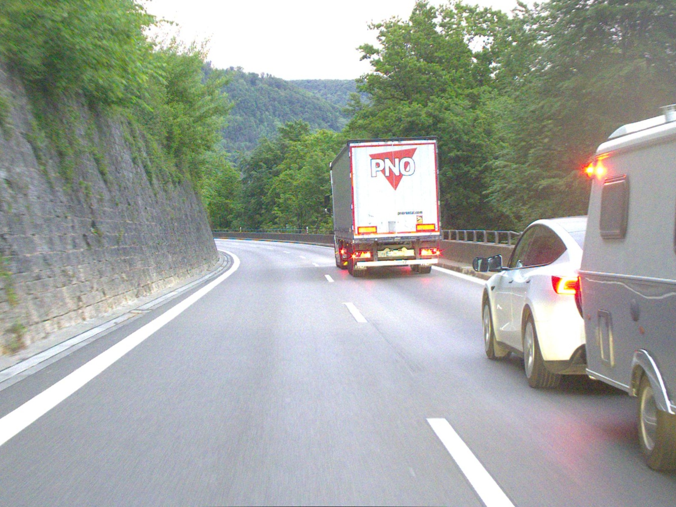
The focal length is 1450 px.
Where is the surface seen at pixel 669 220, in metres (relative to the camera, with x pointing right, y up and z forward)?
(1.90, 0.19, 8.33)

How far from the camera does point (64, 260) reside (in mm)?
23138

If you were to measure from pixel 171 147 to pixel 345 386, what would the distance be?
118 ft

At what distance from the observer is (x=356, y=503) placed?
817 centimetres

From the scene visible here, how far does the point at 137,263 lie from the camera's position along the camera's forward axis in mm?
32240

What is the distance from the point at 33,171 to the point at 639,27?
43966 millimetres

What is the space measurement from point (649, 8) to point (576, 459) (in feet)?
179

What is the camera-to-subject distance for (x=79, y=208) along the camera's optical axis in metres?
26.5

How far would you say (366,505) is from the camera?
8.00 m

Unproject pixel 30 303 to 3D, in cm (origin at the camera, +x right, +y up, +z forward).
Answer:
(-408, -66, 1917)

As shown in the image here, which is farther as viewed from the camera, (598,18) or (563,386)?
(598,18)

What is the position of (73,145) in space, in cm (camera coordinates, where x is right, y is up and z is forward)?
(-500, 202, 2727)

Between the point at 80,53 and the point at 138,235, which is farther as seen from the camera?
the point at 138,235

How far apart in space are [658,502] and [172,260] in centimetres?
3318

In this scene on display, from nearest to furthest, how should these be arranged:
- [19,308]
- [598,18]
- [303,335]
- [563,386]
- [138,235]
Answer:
[563,386]
[19,308]
[303,335]
[138,235]
[598,18]

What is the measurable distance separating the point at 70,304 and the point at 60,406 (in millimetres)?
9919

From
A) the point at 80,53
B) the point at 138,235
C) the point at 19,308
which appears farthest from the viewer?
the point at 138,235

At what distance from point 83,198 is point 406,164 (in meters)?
15.0

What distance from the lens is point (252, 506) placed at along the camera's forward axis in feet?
26.4

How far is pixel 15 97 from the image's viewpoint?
23.1 meters

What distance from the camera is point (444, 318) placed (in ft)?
79.1

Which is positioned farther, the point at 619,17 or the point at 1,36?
the point at 619,17

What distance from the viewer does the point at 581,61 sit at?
208ft
